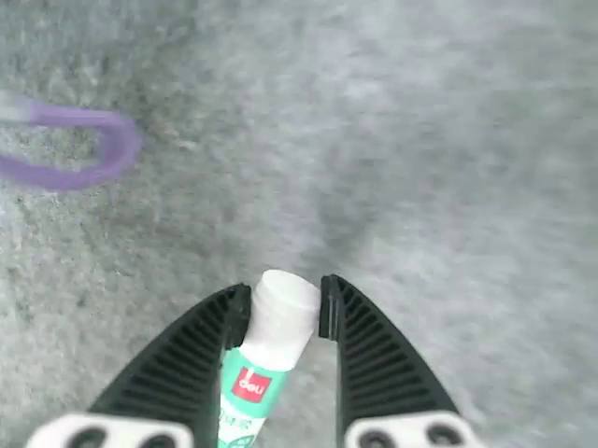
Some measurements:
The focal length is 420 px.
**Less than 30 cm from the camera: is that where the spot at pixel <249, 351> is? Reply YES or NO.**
YES.

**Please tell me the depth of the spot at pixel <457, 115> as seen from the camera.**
About 16.8 cm.

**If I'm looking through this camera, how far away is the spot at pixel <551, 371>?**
About 18.5 cm.

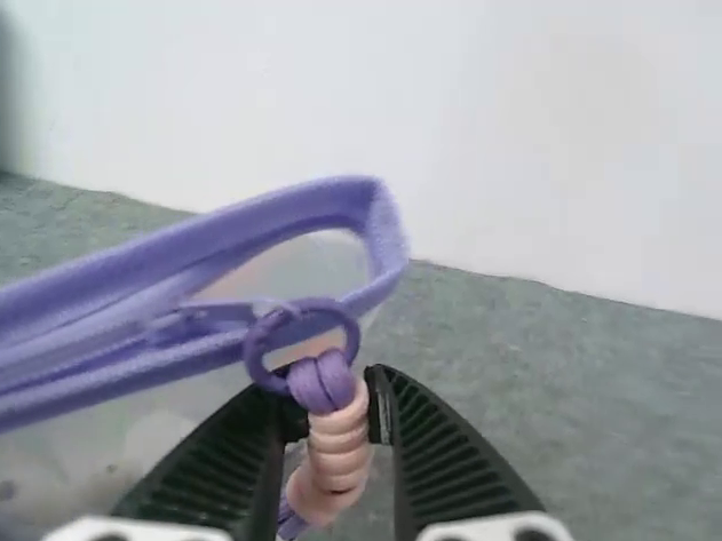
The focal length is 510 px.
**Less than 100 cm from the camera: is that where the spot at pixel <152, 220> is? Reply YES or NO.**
YES.

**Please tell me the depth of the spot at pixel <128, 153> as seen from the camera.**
About 50.8 cm.

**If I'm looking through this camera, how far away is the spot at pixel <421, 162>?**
About 46.1 cm.

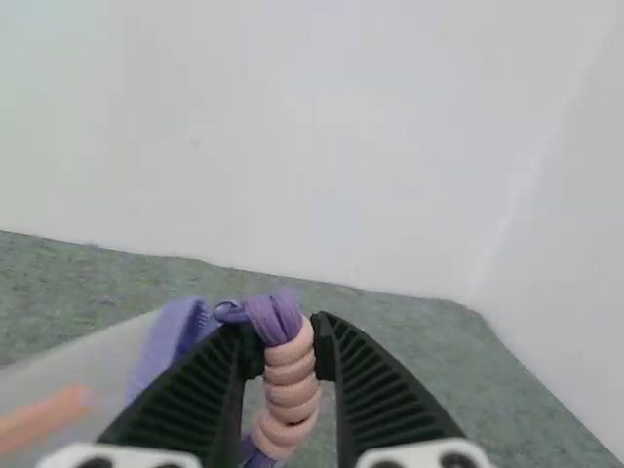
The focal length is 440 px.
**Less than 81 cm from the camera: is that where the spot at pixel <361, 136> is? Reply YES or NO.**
YES.

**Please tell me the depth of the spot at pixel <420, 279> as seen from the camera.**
About 60.8 cm.

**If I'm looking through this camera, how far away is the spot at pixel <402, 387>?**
About 9.0 cm.

